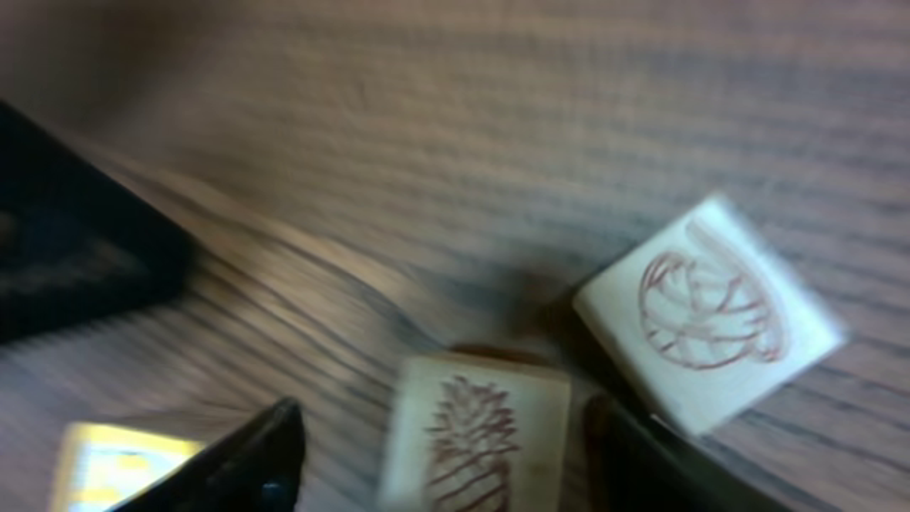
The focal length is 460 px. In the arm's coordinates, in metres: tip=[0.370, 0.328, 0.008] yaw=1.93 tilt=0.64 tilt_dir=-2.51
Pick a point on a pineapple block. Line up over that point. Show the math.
Pineapple block: at (477, 413)
Where the gripper would land: (450, 423)
Error right in the image ≈ 0.008 m
Error up in the image ≈ 0.004 m
Image right, in the arm's axes = (cos(yaw), sin(yaw)) = (cos(1.93), sin(1.93)) = (-0.352, 0.936)
Image up, in the arm's axes = (-sin(yaw), cos(yaw)) = (-0.936, -0.352)
Move = error right · image right + error up · image up = 0.008 · (-0.352, 0.936) + 0.004 · (-0.936, -0.352) = (-0.007, 0.006) m
Goal = tip + move = (0.370, 0.328) + (-0.007, 0.006) = (0.363, 0.334) m
Length of the move = √((-0.007)² + 0.006²) = 0.009 m
Lined up before the move (within 0.02 m)? 0.009 < 0.02, so yes
